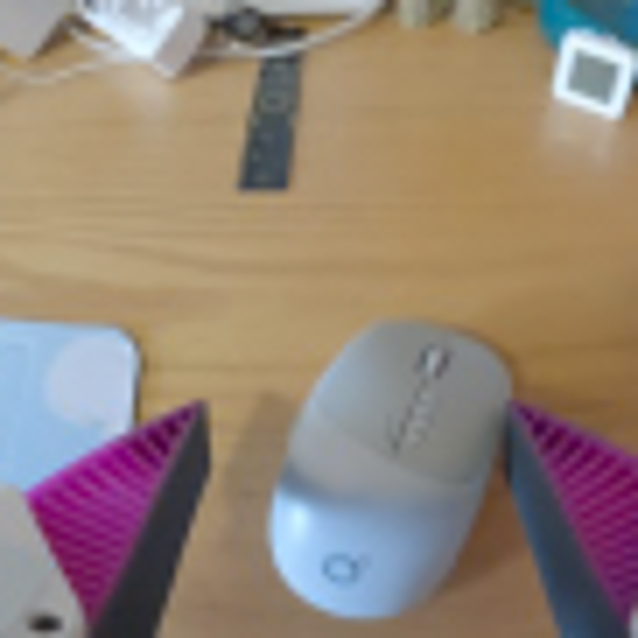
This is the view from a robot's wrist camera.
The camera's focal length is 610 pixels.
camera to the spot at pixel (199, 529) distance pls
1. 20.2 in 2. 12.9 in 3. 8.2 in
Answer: 3. 8.2 in
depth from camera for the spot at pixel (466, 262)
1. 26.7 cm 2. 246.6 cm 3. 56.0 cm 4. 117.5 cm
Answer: 1. 26.7 cm
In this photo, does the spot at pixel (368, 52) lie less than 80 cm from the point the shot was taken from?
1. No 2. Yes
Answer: 2. Yes
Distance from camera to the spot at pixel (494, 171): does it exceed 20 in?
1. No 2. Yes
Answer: 1. No
